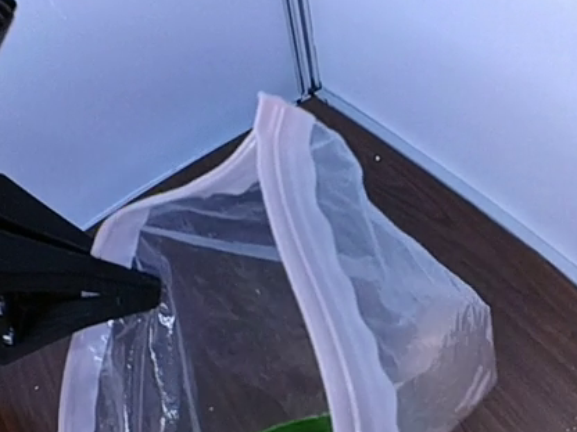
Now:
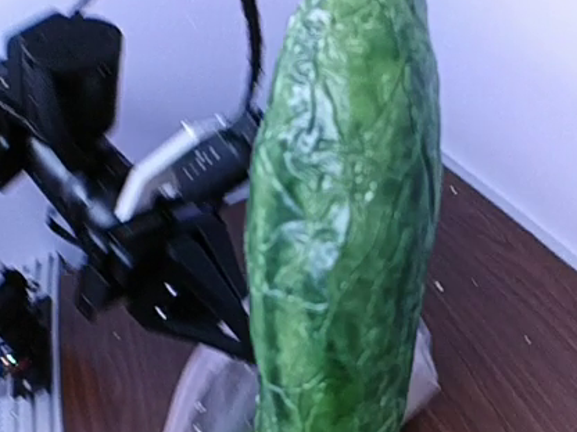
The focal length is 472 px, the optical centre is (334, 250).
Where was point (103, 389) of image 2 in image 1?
out of view
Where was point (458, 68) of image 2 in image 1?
[373, 20]
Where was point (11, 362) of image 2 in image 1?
out of view
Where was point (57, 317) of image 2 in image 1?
out of view
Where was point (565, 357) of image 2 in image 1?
[526, 351]
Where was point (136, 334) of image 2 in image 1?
[57, 383]
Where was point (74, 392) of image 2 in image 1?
out of view
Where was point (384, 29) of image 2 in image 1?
moved
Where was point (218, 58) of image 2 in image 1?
[92, 42]
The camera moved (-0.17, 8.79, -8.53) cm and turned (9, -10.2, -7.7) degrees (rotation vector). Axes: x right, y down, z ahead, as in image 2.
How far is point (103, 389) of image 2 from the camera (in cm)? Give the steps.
Match in image 1: out of view, so can't triangulate
Depth: about 54.5 cm
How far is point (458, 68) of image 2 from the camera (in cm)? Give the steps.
Match in image 1: (373, 20)
Lens distortion: too large to triangulate
Depth: about 71.3 cm
